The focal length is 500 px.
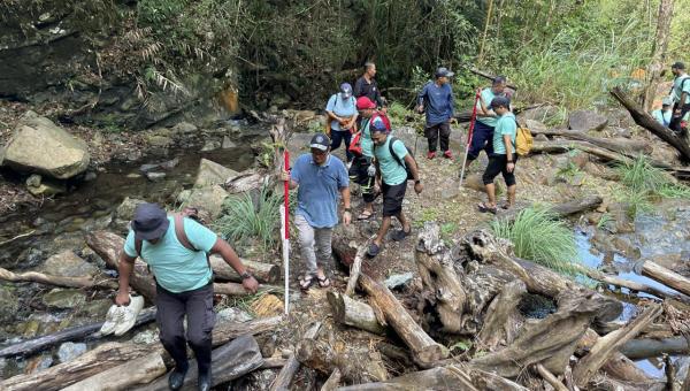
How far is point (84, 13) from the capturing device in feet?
36.7

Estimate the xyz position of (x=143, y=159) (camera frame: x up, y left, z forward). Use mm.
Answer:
(771, 4298, 10680)

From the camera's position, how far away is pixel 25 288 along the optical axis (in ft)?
20.2

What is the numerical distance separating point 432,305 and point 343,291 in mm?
1214

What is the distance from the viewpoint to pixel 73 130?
11.0m

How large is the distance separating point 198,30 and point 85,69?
9.07 feet

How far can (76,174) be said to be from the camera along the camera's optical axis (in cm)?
909

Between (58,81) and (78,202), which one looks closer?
(78,202)

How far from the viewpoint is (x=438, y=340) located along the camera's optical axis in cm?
459

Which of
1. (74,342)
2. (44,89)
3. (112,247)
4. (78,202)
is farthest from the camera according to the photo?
(44,89)

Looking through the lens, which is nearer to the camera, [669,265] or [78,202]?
[669,265]

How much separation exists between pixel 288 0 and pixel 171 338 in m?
11.8

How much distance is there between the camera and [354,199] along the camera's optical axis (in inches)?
310

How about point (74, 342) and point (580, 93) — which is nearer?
point (74, 342)

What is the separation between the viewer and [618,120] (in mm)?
11906

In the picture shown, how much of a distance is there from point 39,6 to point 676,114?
539 inches

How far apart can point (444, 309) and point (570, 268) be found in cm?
252

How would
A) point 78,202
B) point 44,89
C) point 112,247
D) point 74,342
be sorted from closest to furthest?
1. point 74,342
2. point 112,247
3. point 78,202
4. point 44,89

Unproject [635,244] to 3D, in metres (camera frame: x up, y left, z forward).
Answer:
(-0.72, -4.27, 7.38)

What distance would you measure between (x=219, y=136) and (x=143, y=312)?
7.77 meters

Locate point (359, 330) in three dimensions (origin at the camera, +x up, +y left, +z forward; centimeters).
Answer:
(-131, -14, 484)

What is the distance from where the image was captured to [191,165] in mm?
10625

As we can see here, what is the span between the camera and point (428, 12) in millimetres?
14305
